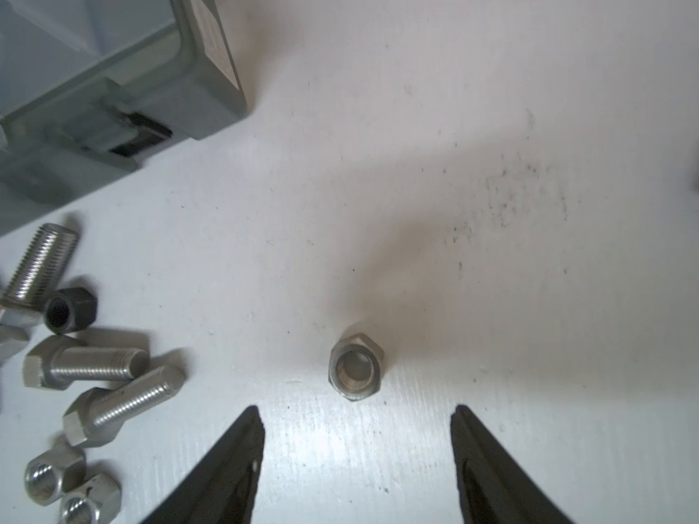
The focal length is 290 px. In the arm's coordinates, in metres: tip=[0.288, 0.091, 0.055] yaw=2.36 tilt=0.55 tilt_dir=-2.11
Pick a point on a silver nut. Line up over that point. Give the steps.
Silver nut: pixel (357, 355)
Spot straight below the gripper: (362, 392)
Offset right in the picture ≈ -0.003 m
Offset up in the picture ≈ 0.013 m
Picture right, in the arm's axes = (cos(yaw), sin(yaw)) = (cos(2.36), sin(2.36)) = (-0.710, 0.704)
Picture up, in the arm's axes = (-sin(yaw), cos(yaw)) = (-0.704, -0.710)
Move = offset right · picture right + offset up · picture up = -0.003 · (-0.710, 0.704) + 0.013 · (-0.704, -0.710) = (-0.007, -0.011) m
Target = tip + move = (0.288, 0.091) + (-0.007, -0.011) = (0.281, 0.080) m
Distance to move = √((-0.007)² + (-0.011)²) = 0.013 m
Already lined up (within 0.02 m)? 0.013 < 0.02, so yes
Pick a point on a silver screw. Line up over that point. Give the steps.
Silver screw: pixel (98, 413)
Spot straight below the gripper: (362, 392)
Offset right in the picture ≈ -0.128 m
Offset up in the picture ≈ -0.016 m
Picture right, in the arm's axes = (cos(yaw), sin(yaw)) = (cos(2.36), sin(2.36)) = (-0.710, 0.704)
Picture up, in the arm's axes = (-sin(yaw), cos(yaw)) = (-0.704, -0.710)
Move = offset right · picture right + offset up · picture up = -0.128 · (-0.710, 0.704) + (-0.016) · (-0.704, -0.710) = (0.102, -0.079) m
Target = tip + move = (0.288, 0.091) + (0.102, -0.079) = (0.390, 0.012) m
Distance to move = √(0.102² + (-0.079)²) = 0.129 m
Already lined up (within 0.02 m)? 0.129 ≥ 0.02, so no
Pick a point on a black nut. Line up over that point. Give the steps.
Black nut: pixel (71, 306)
Spot straight below the gripper: (362, 392)
Offset right in the picture ≈ -0.154 m
Offset up in the picture ≈ 0.030 m
Picture right, in the arm's axes = (cos(yaw), sin(yaw)) = (cos(2.36), sin(2.36)) = (-0.710, 0.704)
Picture up, in the arm's axes = (-sin(yaw), cos(yaw)) = (-0.704, -0.710)
Move = offset right · picture right + offset up · picture up = -0.154 · (-0.710, 0.704) + 0.030 · (-0.704, -0.710) = (0.088, -0.130) m
Target = tip + move = (0.288, 0.091) + (0.088, -0.130) = (0.376, -0.039) m
Distance to move = √(0.088² + (-0.130)²) = 0.157 m
Already lined up (within 0.02 m)? 0.157 ≥ 0.02, so no
